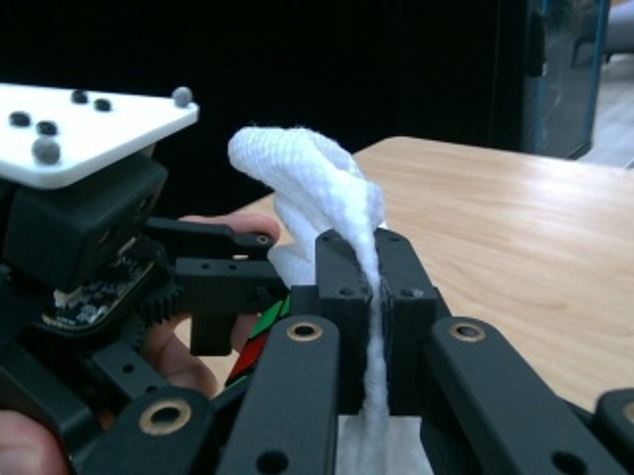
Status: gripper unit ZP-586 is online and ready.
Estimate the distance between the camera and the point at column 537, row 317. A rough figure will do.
297 mm
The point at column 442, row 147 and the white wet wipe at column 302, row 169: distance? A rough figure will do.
535 mm
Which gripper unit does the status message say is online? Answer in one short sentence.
The gripper unit that is online is ZP-586.
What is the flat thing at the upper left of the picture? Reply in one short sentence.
It is a white plate with small grey and black balls or knobs on it.
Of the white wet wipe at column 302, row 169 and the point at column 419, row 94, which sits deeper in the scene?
the point at column 419, row 94
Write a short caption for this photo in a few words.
Black gripper pinching white cloth
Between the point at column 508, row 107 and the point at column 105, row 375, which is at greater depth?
the point at column 508, row 107
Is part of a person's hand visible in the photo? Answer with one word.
Yes
